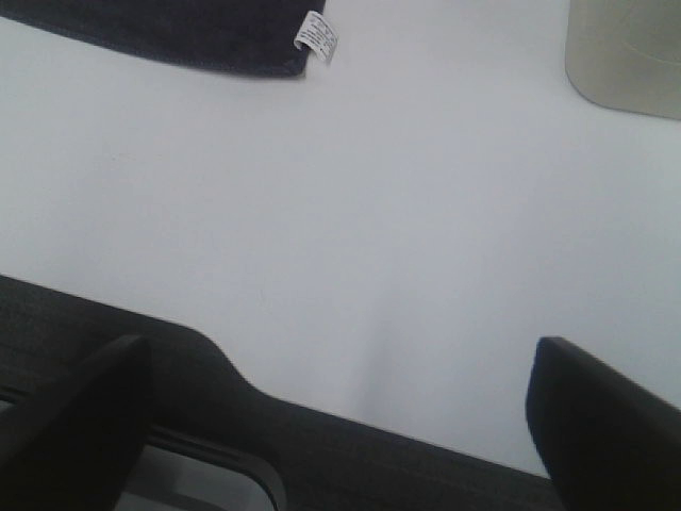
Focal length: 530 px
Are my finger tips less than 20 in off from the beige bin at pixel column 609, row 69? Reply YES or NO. YES
